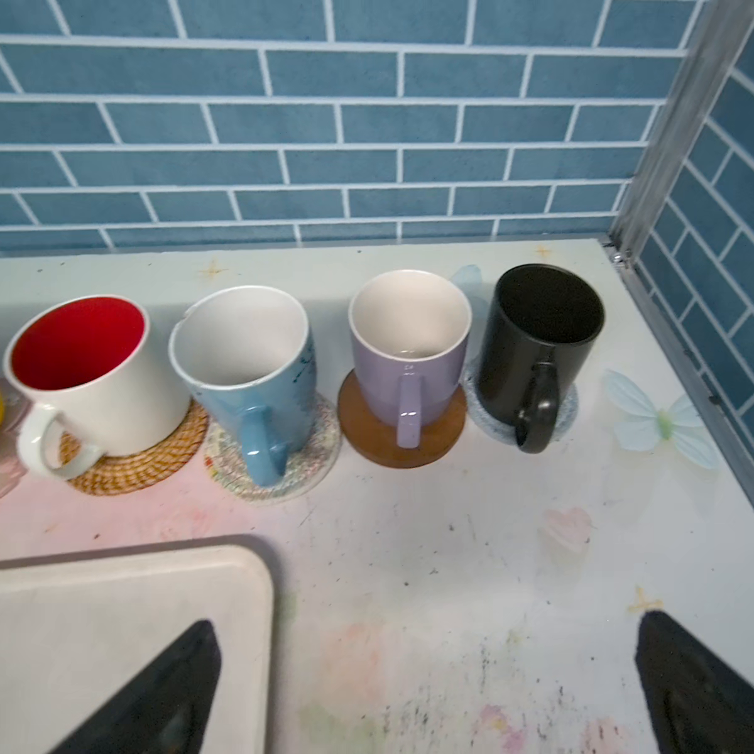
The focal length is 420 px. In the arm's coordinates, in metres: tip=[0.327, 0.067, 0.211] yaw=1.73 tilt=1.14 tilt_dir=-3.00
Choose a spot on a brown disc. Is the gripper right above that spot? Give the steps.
Brown disc: at (372, 438)
Spot straight below the gripper: (407, 710)
Gap right in the image ≈ -0.032 m
Gap up in the image ≈ 0.169 m
Image right, in the arm's axes = (cos(yaw), sin(yaw)) = (cos(1.73), sin(1.73)) = (-0.159, 0.987)
Image up, in the arm's axes = (-sin(yaw), cos(yaw)) = (-0.987, -0.159)
Move = gap right * image right + gap up * image up = -0.032 * (-0.159, 0.987) + 0.169 * (-0.987, -0.159) = (-0.162, -0.058) m
Goal = tip + move = (0.327, 0.067) + (-0.162, -0.058) = (0.165, 0.009) m
Length of the move = sqrt((-0.162)^2 + (-0.058)^2) = 0.172 m
Lined up (within 0.02 m)? 0.172 >= 0.02, so no
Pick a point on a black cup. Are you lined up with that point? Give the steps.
Black cup: at (548, 312)
Spot straight below the gripper: (407, 710)
Gap right in the image ≈ 0.111 m
Gap up in the image ≈ 0.250 m
Image right, in the arm's axes = (cos(yaw), sin(yaw)) = (cos(1.73), sin(1.73)) = (-0.159, 0.987)
Image up, in the arm's axes = (-sin(yaw), cos(yaw)) = (-0.987, -0.159)
Move = gap right * image right + gap up * image up = 0.111 * (-0.159, 0.987) + 0.250 * (-0.987, -0.159) = (-0.264, 0.070) m
Goal = tip + move = (0.327, 0.067) + (-0.264, 0.070) = (0.063, 0.137) m
Length of the move = sqrt((-0.264)^2 + 0.070^2) = 0.273 m
Lined up (within 0.02 m)? 0.273 >= 0.02, so no
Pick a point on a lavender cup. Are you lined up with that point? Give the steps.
Lavender cup: at (410, 312)
Spot straight below the gripper: (407, 710)
Gap right in the image ≈ -0.003 m
Gap up in the image ≈ 0.245 m
Image right, in the arm's axes = (cos(yaw), sin(yaw)) = (cos(1.73), sin(1.73)) = (-0.159, 0.987)
Image up, in the arm's axes = (-sin(yaw), cos(yaw)) = (-0.987, -0.159)
Move = gap right * image right + gap up * image up = -0.003 * (-0.159, 0.987) + 0.245 * (-0.987, -0.159) = (-0.241, -0.042) m
Goal = tip + move = (0.327, 0.067) + (-0.241, -0.042) = (0.086, 0.025) m
Length of the move = sqrt((-0.241)^2 + (-0.042)^2) = 0.245 m
Lined up (within 0.02 m)? 0.245 >= 0.02, so no
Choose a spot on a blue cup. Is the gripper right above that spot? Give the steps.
Blue cup: at (243, 357)
Spot straight below the gripper: (407, 710)
Gap right in the image ≈ -0.128 m
Gap up in the image ≈ 0.196 m
Image right, in the arm's axes = (cos(yaw), sin(yaw)) = (cos(1.73), sin(1.73)) = (-0.159, 0.987)
Image up, in the arm's axes = (-sin(yaw), cos(yaw)) = (-0.987, -0.159)
Move = gap right * image right + gap up * image up = -0.128 * (-0.159, 0.987) + 0.196 * (-0.987, -0.159) = (-0.173, -0.158) m
Goal = tip + move = (0.327, 0.067) + (-0.173, -0.158) = (0.154, -0.091) m
Length of the move = sqrt((-0.173)^2 + (-0.158)^2) = 0.234 m
Lined up (within 0.02 m)? 0.234 >= 0.02, so no
